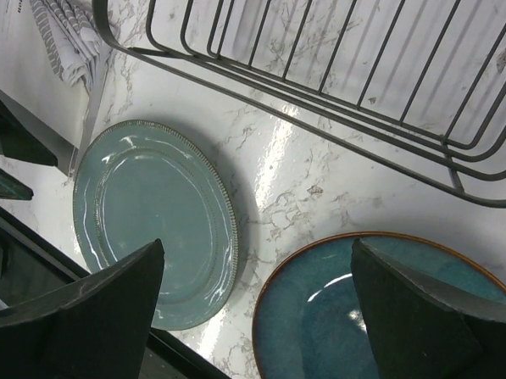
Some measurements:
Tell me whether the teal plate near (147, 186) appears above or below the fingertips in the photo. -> Above
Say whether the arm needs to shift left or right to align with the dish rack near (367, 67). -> Right
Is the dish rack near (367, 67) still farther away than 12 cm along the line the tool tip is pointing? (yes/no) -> Yes
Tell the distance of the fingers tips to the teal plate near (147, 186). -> Roughly 24.0 cm
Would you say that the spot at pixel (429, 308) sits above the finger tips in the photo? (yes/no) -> No
